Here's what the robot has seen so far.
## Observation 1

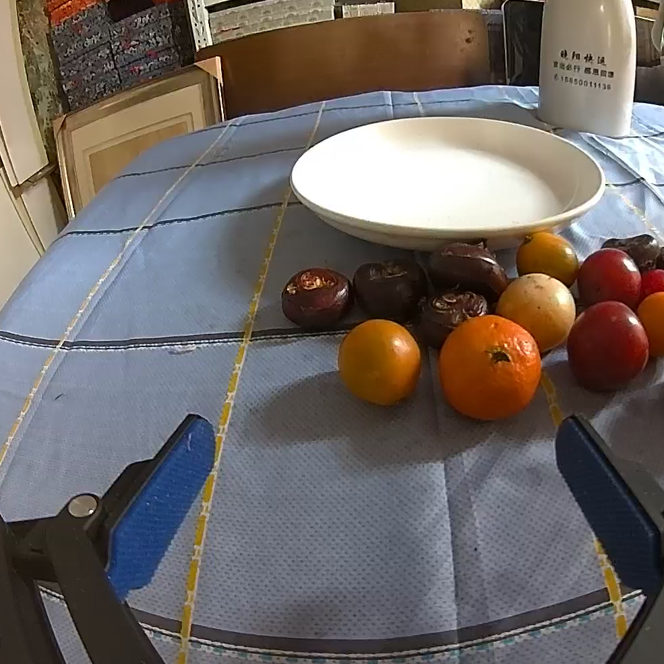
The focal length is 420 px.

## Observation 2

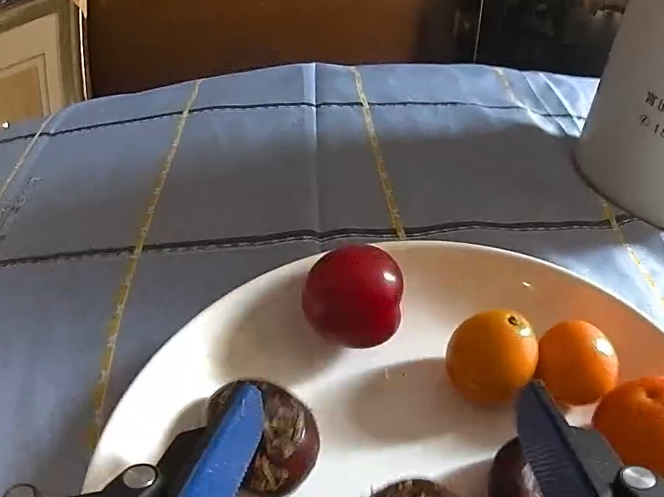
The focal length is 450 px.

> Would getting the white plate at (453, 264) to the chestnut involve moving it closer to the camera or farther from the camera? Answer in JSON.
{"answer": "closer"}
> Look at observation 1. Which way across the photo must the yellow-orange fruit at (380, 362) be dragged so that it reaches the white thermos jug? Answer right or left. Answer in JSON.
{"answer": "right"}
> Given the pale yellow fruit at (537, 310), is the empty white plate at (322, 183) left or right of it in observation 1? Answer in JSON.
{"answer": "left"}
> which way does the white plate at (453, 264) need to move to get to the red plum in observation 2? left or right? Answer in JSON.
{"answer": "left"}
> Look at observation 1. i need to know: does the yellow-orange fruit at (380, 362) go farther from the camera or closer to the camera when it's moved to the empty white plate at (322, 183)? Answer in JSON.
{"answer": "farther"}
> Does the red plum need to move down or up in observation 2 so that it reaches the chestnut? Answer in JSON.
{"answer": "down"}
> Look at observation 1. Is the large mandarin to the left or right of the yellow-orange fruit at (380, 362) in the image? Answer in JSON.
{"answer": "right"}
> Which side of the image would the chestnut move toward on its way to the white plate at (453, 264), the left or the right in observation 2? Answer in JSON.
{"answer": "right"}
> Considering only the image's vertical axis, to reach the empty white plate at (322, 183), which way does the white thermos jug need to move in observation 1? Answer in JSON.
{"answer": "down"}
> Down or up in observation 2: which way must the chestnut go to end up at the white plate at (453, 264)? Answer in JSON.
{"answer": "up"}
